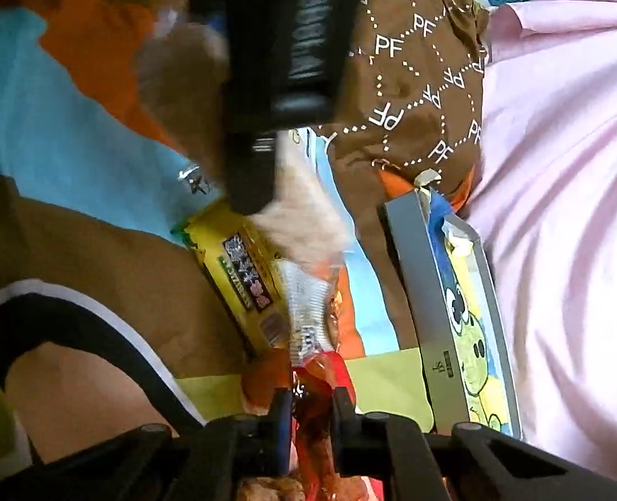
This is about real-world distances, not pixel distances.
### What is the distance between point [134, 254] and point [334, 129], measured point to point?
about 268 mm

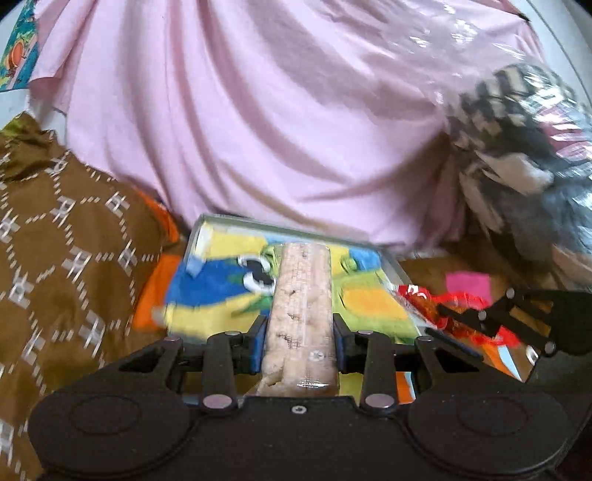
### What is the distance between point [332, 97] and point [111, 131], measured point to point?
about 380 mm

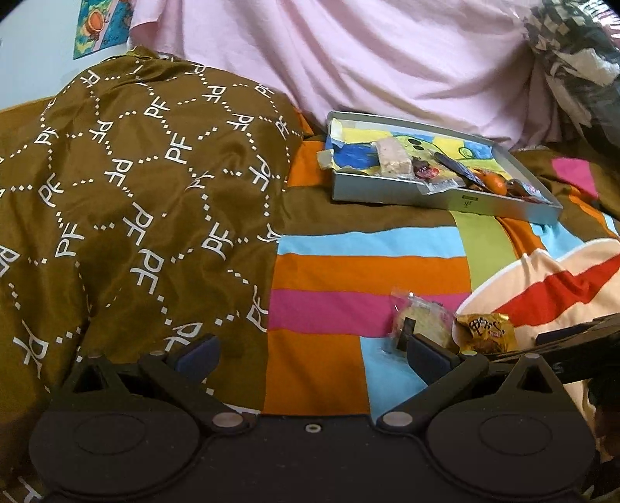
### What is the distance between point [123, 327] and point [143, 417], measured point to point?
about 134 mm

